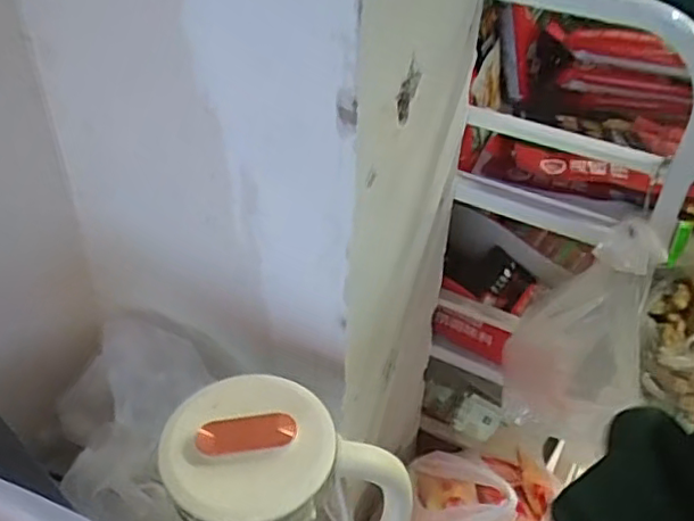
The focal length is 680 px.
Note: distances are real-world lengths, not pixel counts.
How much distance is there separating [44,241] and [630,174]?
0.583 meters

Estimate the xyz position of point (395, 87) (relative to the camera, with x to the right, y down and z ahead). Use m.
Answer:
(0.036, -0.128, 0.502)

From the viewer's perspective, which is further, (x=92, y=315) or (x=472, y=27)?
(x=92, y=315)

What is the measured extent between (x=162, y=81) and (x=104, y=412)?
34.5 centimetres

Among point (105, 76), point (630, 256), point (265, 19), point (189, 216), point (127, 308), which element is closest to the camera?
point (265, 19)

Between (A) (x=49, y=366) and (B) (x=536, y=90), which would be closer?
(A) (x=49, y=366)

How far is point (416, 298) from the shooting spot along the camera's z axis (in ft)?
2.558

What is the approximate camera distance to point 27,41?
1.878 feet

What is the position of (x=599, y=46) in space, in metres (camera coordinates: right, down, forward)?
(0.296, -0.252, 0.802)

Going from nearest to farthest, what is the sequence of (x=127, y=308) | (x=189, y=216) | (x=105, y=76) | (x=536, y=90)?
(x=105, y=76) → (x=189, y=216) → (x=127, y=308) → (x=536, y=90)

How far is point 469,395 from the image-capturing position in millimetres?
1117

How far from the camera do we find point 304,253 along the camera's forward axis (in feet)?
1.822

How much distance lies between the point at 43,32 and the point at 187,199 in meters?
0.170

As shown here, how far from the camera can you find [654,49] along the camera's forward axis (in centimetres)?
75.9

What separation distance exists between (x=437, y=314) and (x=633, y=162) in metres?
0.314

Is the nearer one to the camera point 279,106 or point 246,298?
point 279,106

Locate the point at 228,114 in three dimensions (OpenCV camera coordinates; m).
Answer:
(-0.089, -0.109, 0.511)

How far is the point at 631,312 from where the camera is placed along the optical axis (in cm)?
68.9

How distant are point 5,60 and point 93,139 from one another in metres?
0.102

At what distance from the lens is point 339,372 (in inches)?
24.52

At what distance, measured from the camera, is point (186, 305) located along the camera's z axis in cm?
68.0

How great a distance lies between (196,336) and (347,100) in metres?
0.347

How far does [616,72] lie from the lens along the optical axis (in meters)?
0.805
